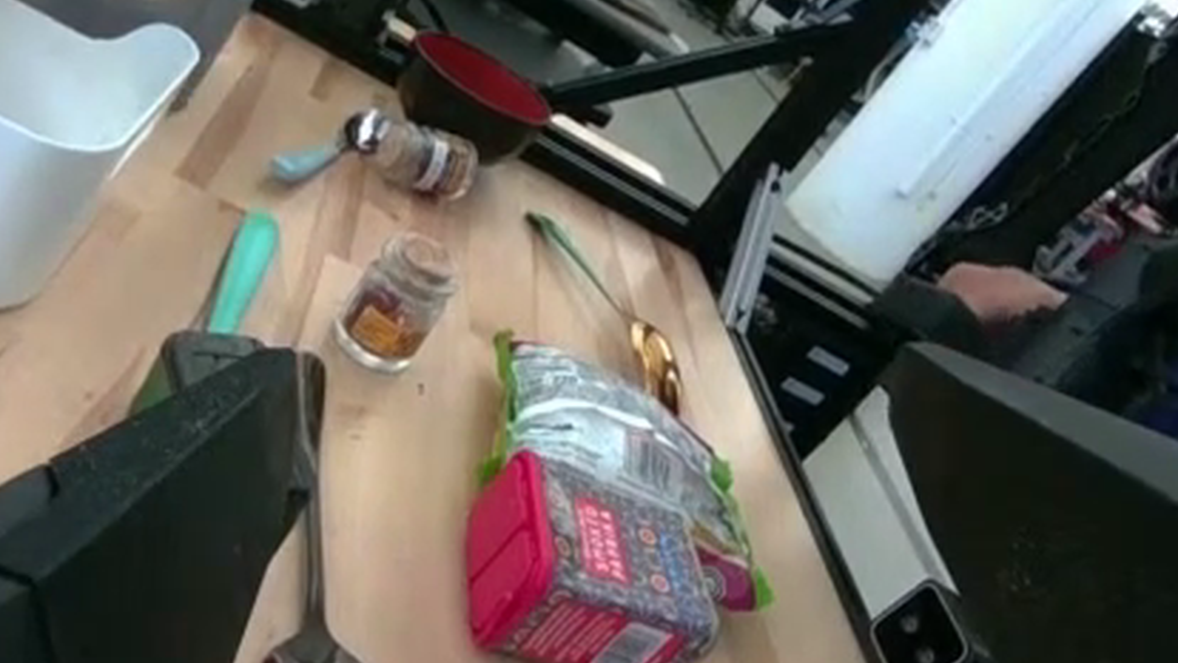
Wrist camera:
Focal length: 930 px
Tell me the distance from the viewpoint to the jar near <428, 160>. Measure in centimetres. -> The depth is 59.8 cm.
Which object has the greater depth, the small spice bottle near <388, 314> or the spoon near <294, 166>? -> The spoon is further.
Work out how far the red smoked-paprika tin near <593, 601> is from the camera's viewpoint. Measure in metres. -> That's 0.321 m.
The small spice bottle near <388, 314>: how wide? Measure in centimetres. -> 3.9 cm
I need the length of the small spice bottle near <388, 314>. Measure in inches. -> Roughly 2.6 in.
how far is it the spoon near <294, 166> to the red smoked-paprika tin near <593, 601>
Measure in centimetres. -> Just about 30.3 cm.
